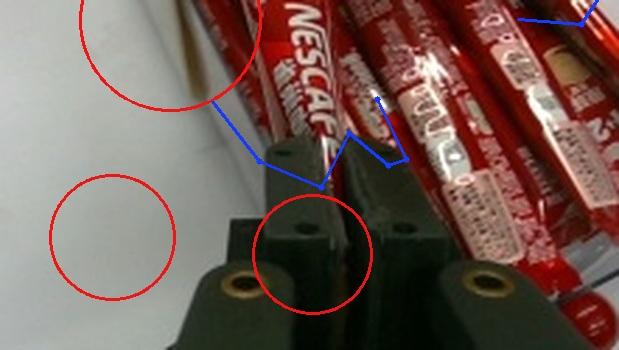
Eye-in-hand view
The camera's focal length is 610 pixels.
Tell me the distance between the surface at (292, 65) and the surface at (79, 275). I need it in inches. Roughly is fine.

Around 5 in.

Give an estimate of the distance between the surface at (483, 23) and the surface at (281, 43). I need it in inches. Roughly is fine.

That's roughly 3 in.

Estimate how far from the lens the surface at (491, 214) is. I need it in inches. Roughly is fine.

I'd estimate 6 in.

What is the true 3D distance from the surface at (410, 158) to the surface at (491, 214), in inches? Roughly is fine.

1 in or so.

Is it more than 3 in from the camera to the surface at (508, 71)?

Yes.

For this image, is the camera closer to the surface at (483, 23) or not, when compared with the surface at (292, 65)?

No.

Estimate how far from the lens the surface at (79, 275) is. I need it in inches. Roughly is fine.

I'd say 8 in.

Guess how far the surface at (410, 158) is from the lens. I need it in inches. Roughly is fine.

Roughly 7 in.

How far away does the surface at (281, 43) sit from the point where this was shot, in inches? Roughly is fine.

That's 5 in.

